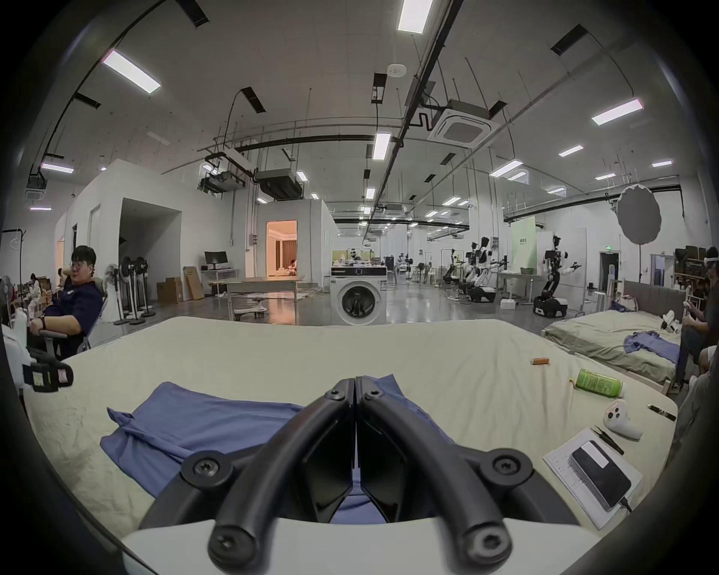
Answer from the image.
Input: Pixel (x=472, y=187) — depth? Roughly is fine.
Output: Approx. 6.2 m.
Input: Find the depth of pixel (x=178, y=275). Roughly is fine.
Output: Approx. 4.0 m.
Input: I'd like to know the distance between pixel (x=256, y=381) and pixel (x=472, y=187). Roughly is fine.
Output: Approx. 8.0 m.
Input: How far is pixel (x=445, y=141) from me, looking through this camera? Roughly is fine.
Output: Approx. 3.2 m.
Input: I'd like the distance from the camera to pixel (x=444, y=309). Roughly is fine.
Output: Approx. 4.0 m.
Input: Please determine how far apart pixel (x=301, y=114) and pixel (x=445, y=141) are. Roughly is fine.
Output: Approx. 4.1 m.
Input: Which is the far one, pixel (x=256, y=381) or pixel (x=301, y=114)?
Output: Pixel (x=301, y=114).
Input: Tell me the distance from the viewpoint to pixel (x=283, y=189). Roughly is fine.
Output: Approx. 5.6 m.
